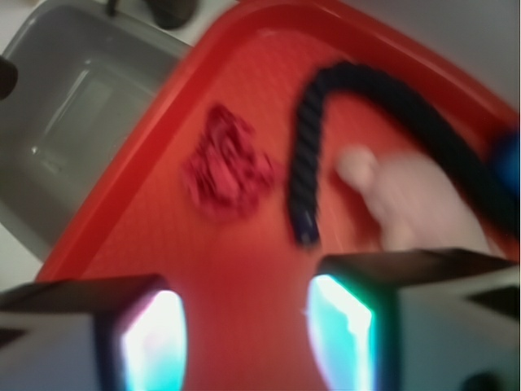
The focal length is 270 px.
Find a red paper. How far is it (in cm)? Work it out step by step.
Position in the image: (226, 177)
Edge pixels: (194, 202), (252, 138)
Apparent span = √((252 − 194)² + (202 − 138)²) = 86 px
Actual span ≈ 5.0 cm
Distance from the camera = focal length × actual span ÷ apparent span = 270 × 5.0 ÷ 86 = 15.7 cm
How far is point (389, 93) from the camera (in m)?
0.144
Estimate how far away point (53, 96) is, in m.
0.216
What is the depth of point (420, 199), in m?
0.114
